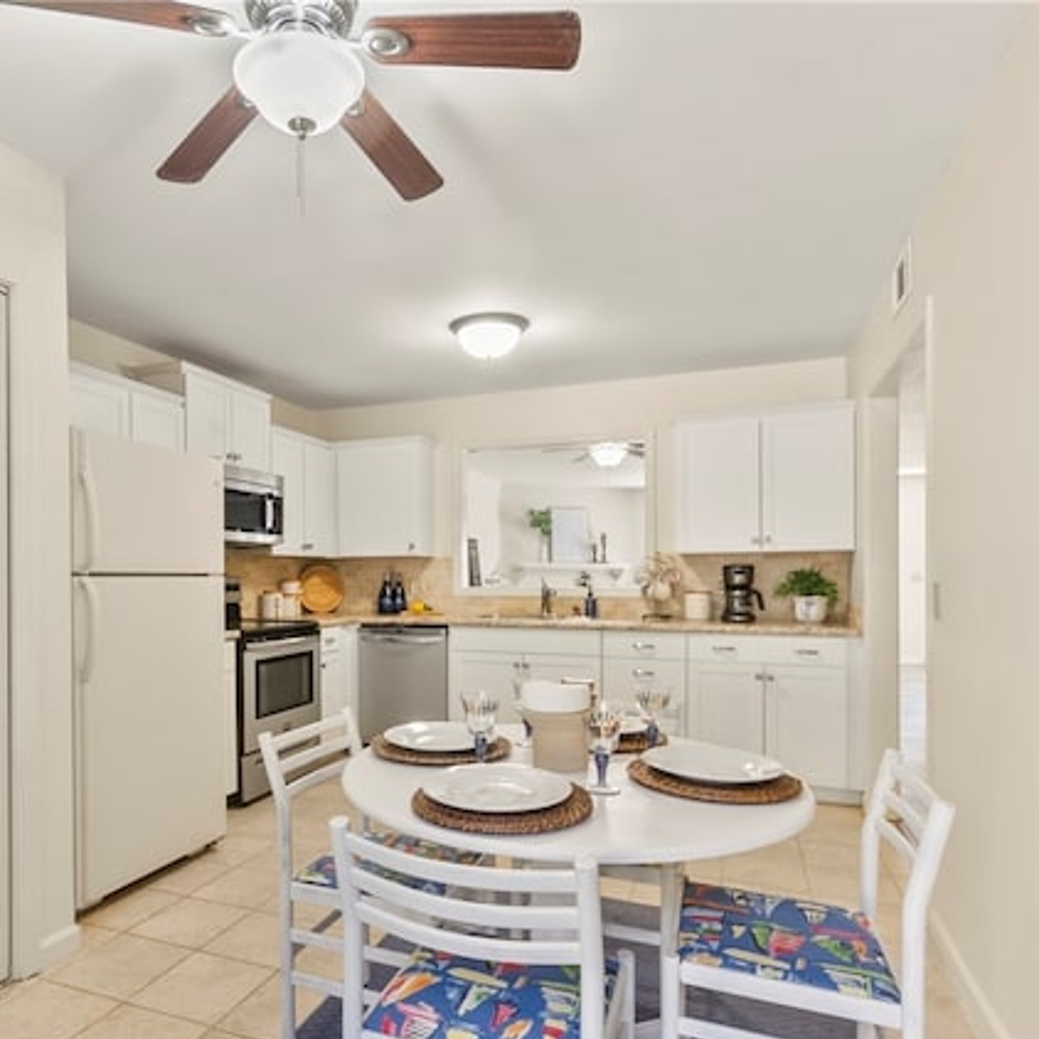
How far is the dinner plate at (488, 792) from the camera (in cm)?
166.1
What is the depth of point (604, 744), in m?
1.768
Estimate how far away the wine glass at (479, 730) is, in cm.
202.0
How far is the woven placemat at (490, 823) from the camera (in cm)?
151.2
